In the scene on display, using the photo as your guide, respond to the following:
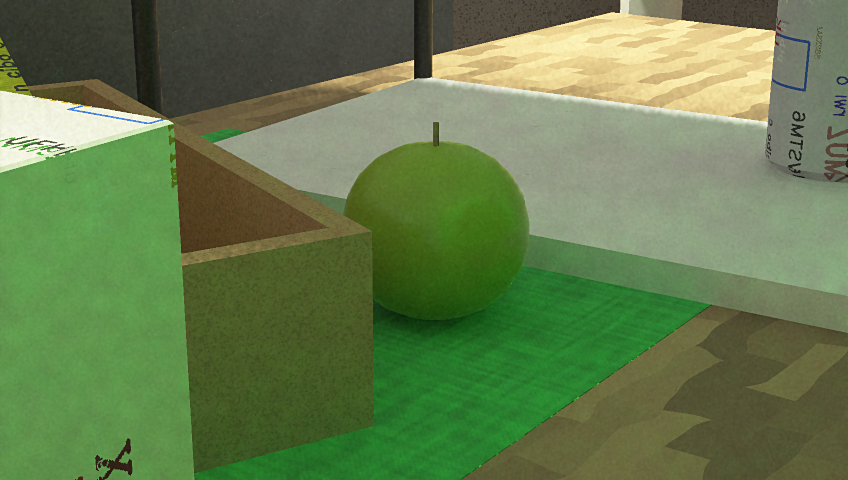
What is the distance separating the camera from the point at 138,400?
28.7cm

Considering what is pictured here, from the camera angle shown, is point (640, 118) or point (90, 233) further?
point (640, 118)

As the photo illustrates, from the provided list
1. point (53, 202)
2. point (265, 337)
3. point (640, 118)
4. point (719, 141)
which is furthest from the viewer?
point (640, 118)

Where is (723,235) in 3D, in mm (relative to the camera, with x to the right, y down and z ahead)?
(145, -2, 646)

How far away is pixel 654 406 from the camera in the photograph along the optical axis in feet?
1.66

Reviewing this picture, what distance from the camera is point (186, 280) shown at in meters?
0.43

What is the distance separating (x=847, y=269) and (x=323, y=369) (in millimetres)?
263

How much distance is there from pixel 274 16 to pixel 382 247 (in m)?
0.81

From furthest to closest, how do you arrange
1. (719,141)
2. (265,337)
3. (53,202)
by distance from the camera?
(719,141) > (265,337) > (53,202)

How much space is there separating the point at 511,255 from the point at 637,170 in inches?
8.60

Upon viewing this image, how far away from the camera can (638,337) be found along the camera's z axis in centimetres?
56.8

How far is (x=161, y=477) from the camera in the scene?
297 mm

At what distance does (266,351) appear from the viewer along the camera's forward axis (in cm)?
45.5

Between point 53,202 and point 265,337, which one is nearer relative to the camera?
point 53,202

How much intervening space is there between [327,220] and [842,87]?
358 millimetres

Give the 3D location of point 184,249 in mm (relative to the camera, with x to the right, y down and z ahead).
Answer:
(-108, 4, 600)

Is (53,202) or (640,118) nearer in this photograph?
(53,202)

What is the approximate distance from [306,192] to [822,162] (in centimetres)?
28.1

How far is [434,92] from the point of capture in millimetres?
951

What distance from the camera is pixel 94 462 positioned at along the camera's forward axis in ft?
0.91

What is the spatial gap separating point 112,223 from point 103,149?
1.6 centimetres

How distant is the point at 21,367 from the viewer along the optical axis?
0.26 meters

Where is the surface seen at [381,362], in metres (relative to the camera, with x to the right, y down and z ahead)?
(-0.017, 0.050, 0.542)
